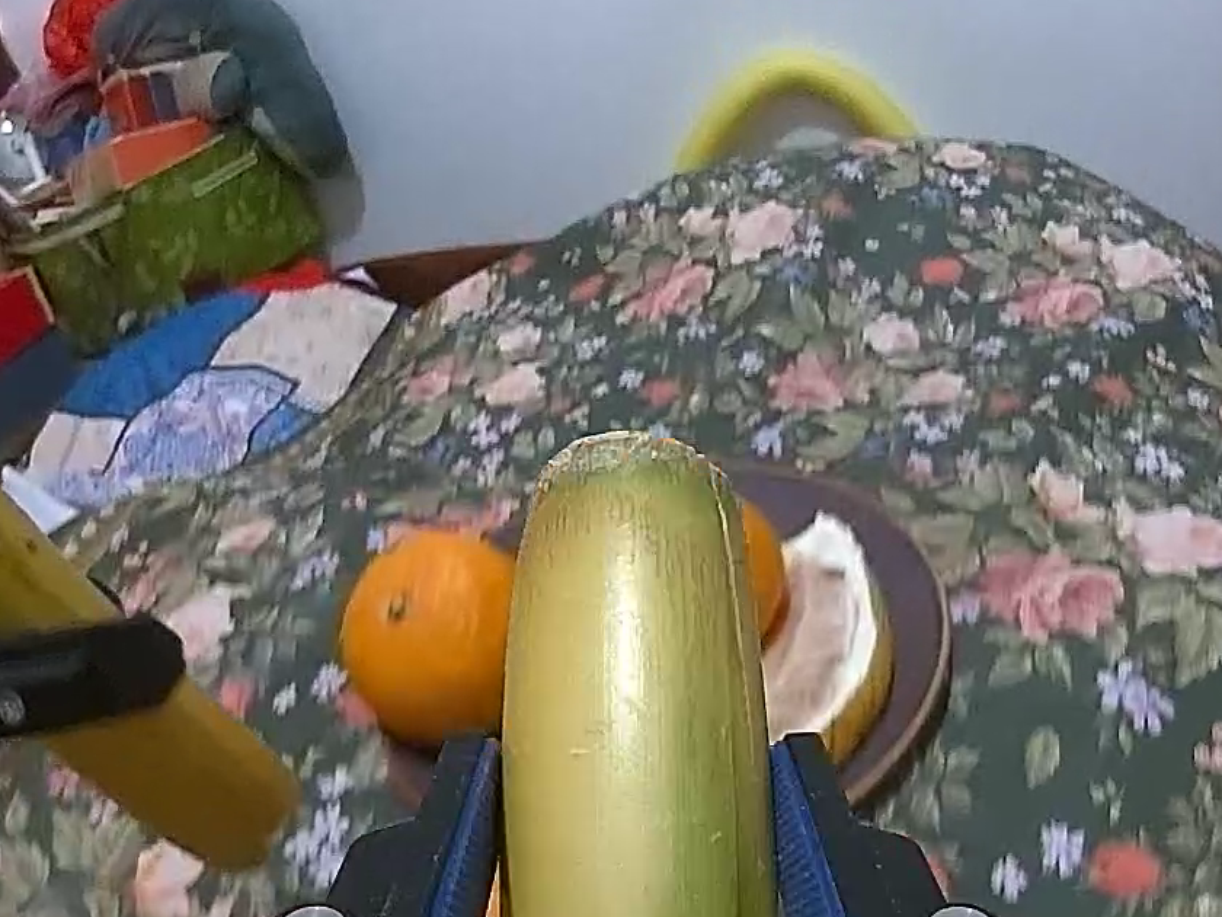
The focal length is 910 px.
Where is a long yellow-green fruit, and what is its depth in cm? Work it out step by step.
Pixel: (639, 801)
Edge pixels: (503, 869), (771, 864)
Size in pixels = sqrt((771 - 503)^2 + (869 - 864)^2) = 268 px
Real size ≈ 3.2 cm
Depth = focal length * real size / size in pixels = 910 * 3.2 / 268 = 10.9 cm
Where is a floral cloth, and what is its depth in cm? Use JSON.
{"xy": [1205, 735], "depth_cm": 24.3}
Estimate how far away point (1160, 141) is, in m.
1.151
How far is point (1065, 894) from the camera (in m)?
0.214
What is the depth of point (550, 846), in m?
0.101
